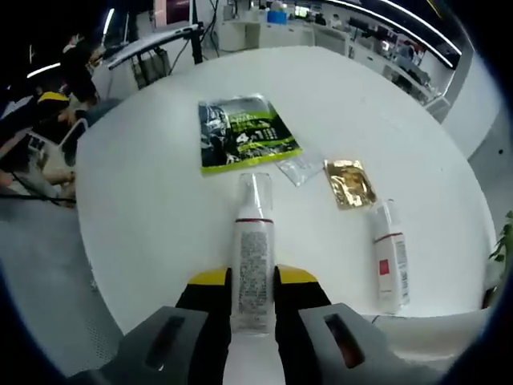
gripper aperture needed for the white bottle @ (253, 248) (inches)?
1.0 inches
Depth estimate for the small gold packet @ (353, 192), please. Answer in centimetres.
17.6 centimetres
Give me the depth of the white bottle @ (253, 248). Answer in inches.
4.2 inches
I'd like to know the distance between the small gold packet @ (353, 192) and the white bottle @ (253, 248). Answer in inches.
5.6 inches
